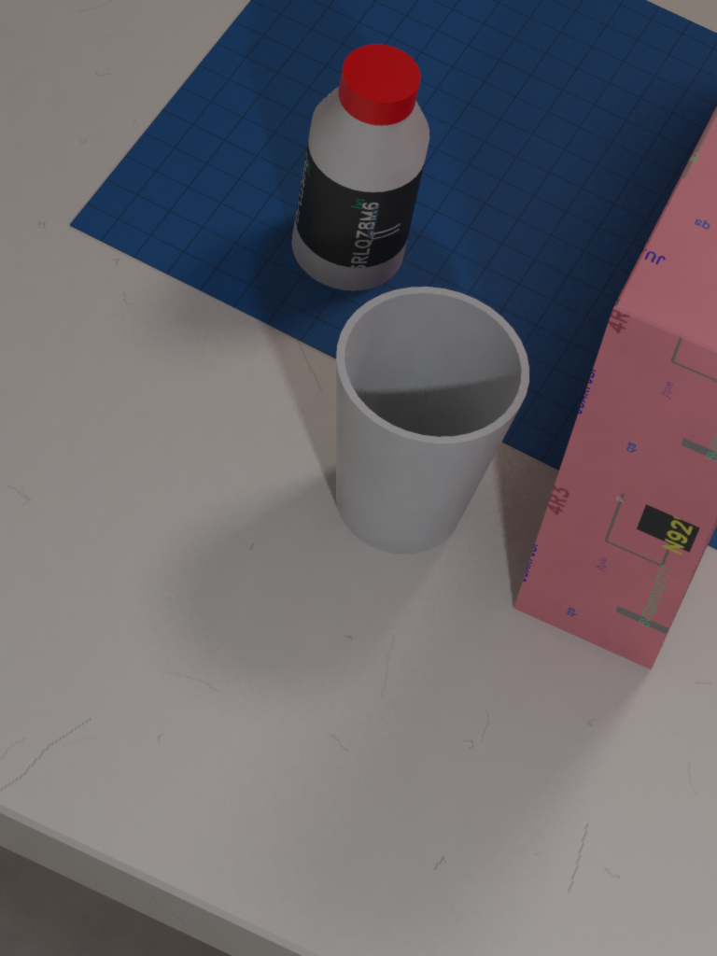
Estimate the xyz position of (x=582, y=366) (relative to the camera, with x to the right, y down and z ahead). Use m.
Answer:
(0.090, -0.045, 1.093)

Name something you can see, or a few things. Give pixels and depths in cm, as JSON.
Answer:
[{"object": "cup", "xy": [422, 389], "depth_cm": 102.9}]

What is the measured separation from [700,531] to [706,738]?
0.10 meters

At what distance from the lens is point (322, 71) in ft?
3.83

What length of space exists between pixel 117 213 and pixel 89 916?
865mm

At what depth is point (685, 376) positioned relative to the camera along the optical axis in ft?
2.90

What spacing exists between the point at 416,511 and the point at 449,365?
2.30 inches

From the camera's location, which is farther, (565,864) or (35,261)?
(35,261)

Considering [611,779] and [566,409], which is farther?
[566,409]

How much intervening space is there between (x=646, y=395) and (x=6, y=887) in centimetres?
107.4

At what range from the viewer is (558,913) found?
95.5cm

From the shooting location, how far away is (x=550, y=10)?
1205 millimetres

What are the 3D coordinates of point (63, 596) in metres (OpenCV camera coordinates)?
(-0.110, 0.044, 1.002)

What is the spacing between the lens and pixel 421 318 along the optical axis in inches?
39.41

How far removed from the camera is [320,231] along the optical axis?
1.08 m

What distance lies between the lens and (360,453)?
981 millimetres

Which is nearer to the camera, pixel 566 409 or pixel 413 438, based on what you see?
pixel 413 438

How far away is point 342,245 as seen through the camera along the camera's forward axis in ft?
3.53
